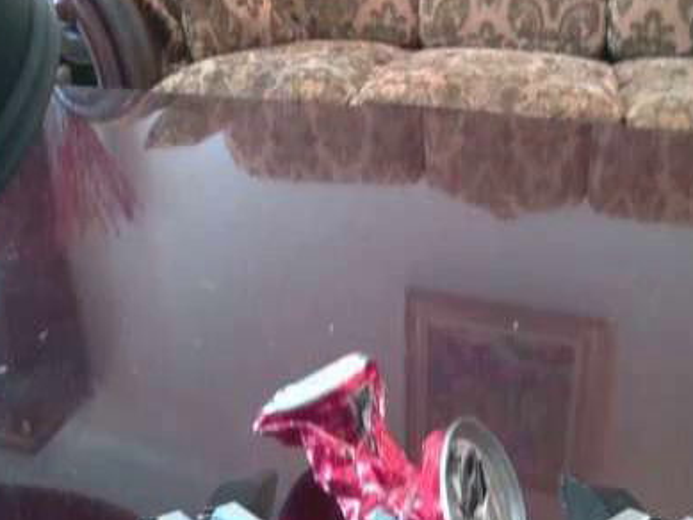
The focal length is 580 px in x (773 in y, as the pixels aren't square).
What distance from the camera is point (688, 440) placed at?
258 mm

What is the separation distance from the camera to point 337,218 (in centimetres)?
52.5

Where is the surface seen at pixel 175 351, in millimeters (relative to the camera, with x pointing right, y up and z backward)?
(-101, -41, -346)

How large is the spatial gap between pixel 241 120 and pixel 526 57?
845mm

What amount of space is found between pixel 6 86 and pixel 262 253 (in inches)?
8.79

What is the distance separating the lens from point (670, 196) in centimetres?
54.2

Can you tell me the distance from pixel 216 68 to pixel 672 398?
1.257 m

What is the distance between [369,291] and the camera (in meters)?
0.411

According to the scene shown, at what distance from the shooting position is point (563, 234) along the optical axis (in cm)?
48.0

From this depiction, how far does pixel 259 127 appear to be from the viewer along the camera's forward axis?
0.796 meters

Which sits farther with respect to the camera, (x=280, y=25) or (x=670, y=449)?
(x=280, y=25)

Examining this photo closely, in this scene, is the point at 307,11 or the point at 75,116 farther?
the point at 307,11

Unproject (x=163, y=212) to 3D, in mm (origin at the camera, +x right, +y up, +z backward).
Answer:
(-170, 32, -550)

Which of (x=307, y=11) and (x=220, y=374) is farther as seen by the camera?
(x=307, y=11)

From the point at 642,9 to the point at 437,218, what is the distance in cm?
126.7

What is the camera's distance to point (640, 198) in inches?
21.28

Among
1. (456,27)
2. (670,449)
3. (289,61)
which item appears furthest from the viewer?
(456,27)

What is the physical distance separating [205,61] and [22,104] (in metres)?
1.228

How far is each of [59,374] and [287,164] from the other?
0.363 metres

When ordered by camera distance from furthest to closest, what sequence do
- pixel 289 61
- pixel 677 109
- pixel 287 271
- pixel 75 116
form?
pixel 289 61, pixel 677 109, pixel 75 116, pixel 287 271

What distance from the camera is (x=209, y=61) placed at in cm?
143.9

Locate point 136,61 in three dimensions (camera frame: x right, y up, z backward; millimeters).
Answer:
(-508, 360, -1452)

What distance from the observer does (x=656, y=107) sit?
1.066 m
